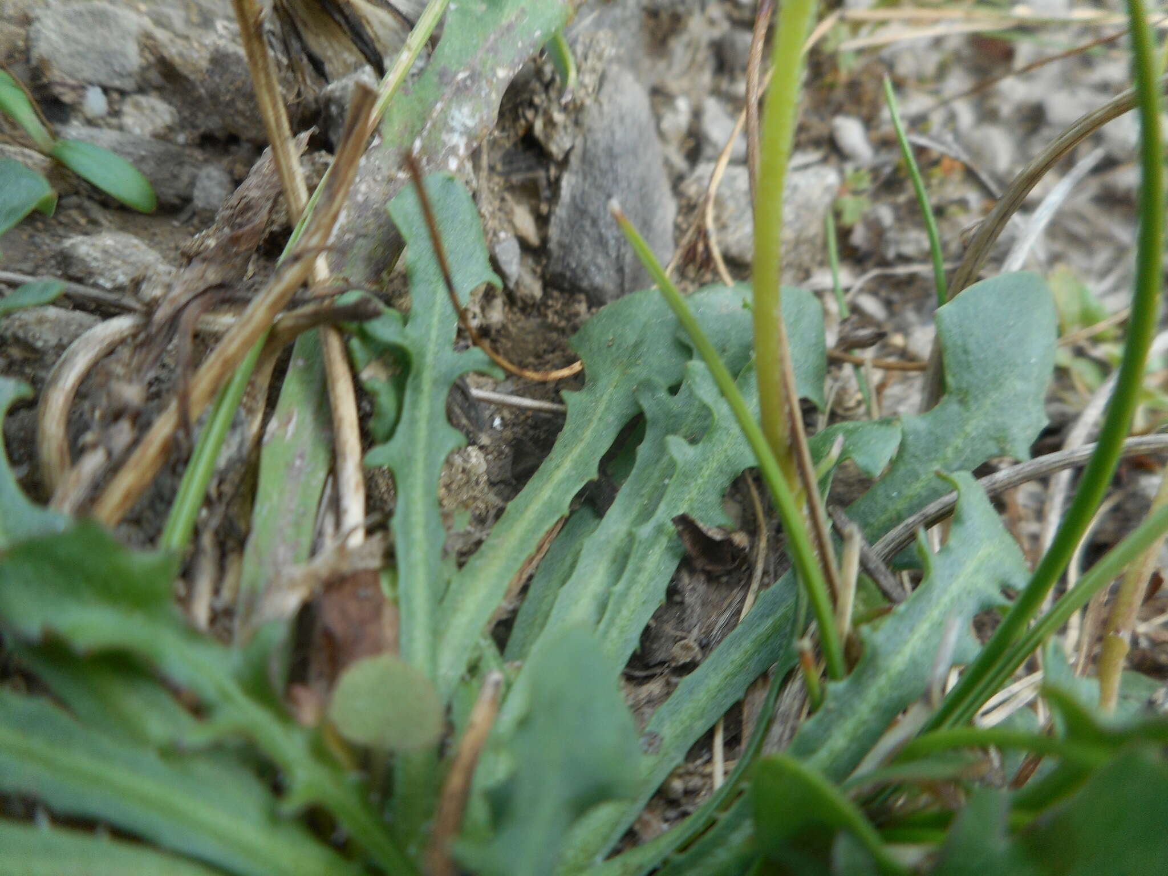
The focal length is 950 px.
more distant: the seedling leaf at pixel [106, 173] or the spot at [21, 617]:
the seedling leaf at pixel [106, 173]
closer to camera (the small round green leaf at pixel [385, 706] vs the gray rock at pixel [601, 181]):
the small round green leaf
camera-to-green stem at pixel [761, 453] distance:
9.7 centimeters
farther one between the spot at [401, 130] and the thin stick at pixel [240, 333]:
the spot at [401, 130]
